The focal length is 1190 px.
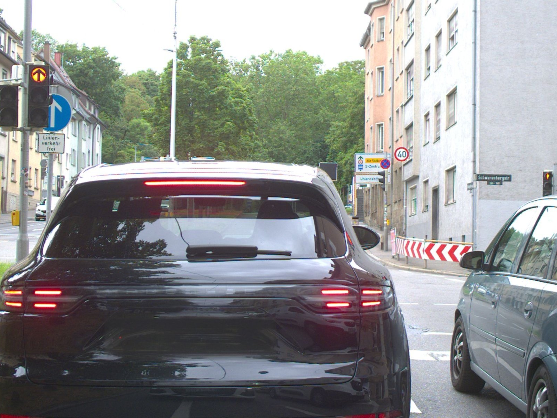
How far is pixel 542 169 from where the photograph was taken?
36.1 meters

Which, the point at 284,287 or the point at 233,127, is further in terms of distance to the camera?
the point at 233,127

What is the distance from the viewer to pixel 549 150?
3617cm

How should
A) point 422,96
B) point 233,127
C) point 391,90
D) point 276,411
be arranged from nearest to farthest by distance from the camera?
point 276,411 < point 422,96 < point 233,127 < point 391,90

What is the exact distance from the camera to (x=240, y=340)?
4864mm

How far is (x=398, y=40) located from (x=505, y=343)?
188 ft

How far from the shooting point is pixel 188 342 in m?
4.90

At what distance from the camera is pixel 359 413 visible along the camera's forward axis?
4.94 m

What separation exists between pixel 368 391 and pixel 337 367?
0.21m

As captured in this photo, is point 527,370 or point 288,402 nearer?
point 288,402

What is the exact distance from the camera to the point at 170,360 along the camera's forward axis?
490 centimetres

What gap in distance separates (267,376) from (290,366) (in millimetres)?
201

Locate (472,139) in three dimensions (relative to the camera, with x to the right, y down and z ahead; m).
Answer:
(6.40, -2.27, 39.54)

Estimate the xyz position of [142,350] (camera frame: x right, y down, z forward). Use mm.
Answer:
(-559, 580, 4907)

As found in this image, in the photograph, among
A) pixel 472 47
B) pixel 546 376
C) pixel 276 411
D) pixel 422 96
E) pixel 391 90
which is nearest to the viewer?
pixel 276 411

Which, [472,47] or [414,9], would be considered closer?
[472,47]

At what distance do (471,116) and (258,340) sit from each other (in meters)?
35.7

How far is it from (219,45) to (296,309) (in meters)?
58.8

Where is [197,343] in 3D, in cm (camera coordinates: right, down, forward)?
(-33, 55, 490)

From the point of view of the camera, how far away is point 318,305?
5028 mm

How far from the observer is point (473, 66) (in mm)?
39695

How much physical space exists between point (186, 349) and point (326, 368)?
2.01 ft

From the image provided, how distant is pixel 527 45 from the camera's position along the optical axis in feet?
119
